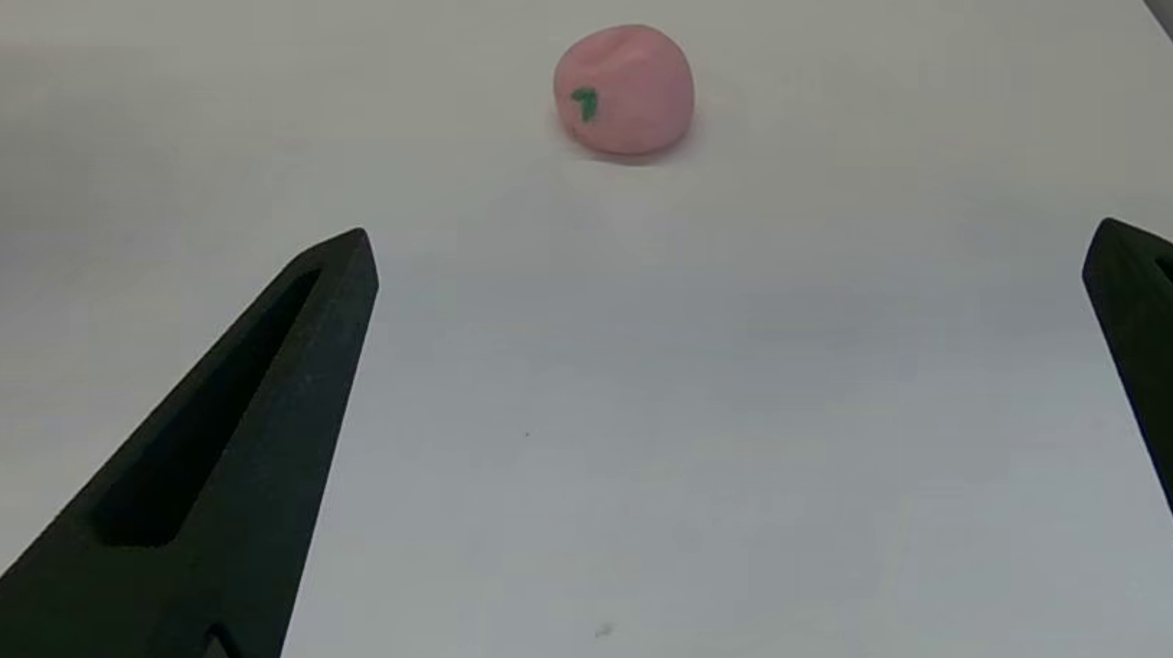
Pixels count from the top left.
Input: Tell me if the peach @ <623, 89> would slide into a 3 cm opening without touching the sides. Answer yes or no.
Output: No.
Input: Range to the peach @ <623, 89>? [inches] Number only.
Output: 16.1
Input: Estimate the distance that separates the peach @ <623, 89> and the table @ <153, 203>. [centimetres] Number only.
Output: 20.8
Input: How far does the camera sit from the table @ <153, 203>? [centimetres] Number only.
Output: 39.8
